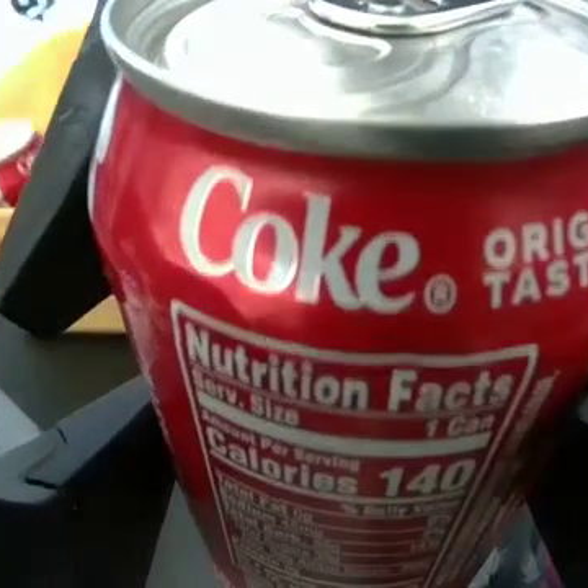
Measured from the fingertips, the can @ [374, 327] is 6.4 centimeters away.
